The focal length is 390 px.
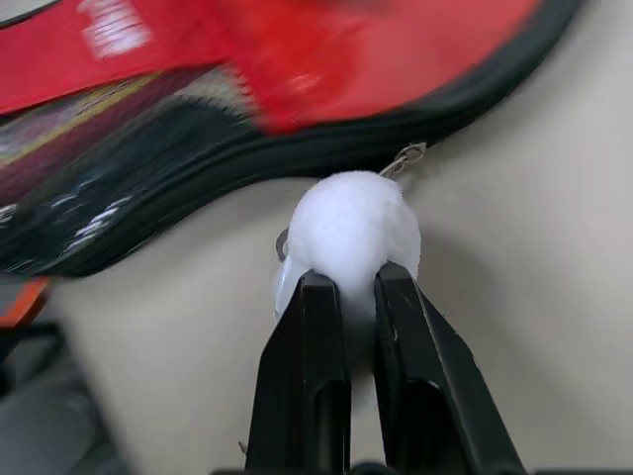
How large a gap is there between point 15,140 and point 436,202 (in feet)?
0.51

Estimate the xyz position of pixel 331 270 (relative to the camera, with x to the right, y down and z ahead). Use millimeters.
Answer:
(4, 7, 80)

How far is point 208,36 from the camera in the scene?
5.61 inches

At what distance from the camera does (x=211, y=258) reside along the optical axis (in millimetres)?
135

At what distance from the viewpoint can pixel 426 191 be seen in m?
0.13

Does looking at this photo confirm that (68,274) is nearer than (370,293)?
No

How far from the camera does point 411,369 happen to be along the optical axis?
6.1cm

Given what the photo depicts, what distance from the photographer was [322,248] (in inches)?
3.23

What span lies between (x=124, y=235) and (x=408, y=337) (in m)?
0.11

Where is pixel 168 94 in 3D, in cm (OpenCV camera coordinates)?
(-5.1, -5.1, 13.9)

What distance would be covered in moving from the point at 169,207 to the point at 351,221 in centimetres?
7.9

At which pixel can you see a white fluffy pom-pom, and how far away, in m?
(351, 234), 0.081 m

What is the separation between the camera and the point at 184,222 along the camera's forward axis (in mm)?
140

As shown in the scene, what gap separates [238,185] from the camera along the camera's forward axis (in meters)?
0.14

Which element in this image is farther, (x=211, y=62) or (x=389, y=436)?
(x=211, y=62)

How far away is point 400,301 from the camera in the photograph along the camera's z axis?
0.237 feet

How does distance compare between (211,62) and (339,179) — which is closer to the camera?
(339,179)
